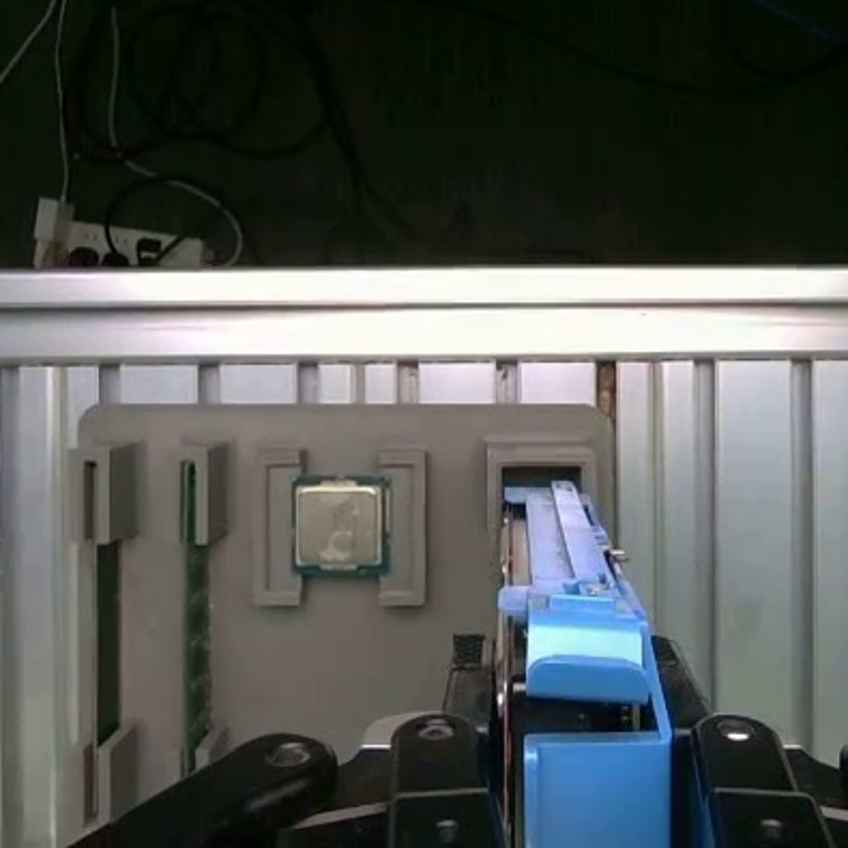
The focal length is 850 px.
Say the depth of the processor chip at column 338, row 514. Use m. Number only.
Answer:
0.320
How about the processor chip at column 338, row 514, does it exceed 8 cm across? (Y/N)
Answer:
N
